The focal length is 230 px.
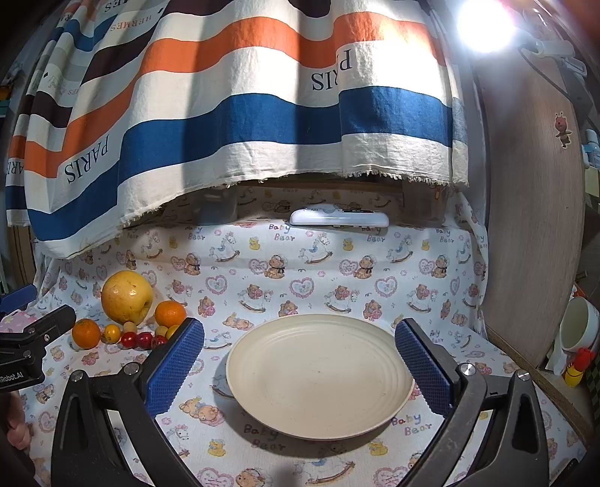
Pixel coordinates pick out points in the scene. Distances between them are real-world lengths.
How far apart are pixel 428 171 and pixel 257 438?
1.115ft

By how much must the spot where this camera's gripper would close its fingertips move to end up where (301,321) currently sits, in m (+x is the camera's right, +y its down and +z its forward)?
(0.001, 0.057, 0.175)

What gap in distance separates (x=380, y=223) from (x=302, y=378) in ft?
0.725

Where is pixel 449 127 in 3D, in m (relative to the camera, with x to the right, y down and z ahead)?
(0.201, -0.168, 0.228)

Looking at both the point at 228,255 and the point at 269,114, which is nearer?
the point at 269,114

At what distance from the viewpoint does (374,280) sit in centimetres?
34.3

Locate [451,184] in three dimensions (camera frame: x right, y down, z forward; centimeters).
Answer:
(20.8, -9.4, 25.7)

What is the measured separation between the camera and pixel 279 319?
11.70 inches

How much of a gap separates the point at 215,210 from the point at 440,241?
360 mm

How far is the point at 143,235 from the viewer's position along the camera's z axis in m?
0.318

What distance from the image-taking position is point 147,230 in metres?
0.320

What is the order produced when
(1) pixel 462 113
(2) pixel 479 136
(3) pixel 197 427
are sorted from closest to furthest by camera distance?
(3) pixel 197 427, (1) pixel 462 113, (2) pixel 479 136

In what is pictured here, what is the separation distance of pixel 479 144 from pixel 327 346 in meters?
0.436

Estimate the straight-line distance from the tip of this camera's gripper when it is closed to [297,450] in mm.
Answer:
124

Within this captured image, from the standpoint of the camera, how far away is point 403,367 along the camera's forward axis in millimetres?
210

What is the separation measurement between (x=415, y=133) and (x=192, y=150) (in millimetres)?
290

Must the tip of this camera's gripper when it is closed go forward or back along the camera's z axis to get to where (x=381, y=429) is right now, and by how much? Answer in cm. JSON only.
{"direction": "forward", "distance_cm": 2.1}

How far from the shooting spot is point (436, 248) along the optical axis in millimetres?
326

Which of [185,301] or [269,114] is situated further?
[185,301]

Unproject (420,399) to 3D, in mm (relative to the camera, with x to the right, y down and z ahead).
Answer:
(122, 150, 176)

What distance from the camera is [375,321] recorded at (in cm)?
33.9

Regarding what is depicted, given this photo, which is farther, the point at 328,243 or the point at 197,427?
the point at 328,243

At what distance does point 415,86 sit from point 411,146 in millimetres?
87

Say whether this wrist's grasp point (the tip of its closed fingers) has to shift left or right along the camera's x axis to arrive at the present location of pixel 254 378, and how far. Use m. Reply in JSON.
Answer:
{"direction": "left", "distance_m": 0.049}

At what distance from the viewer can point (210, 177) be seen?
27.7 centimetres

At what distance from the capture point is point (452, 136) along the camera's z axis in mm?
231

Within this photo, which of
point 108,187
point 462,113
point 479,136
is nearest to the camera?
point 462,113
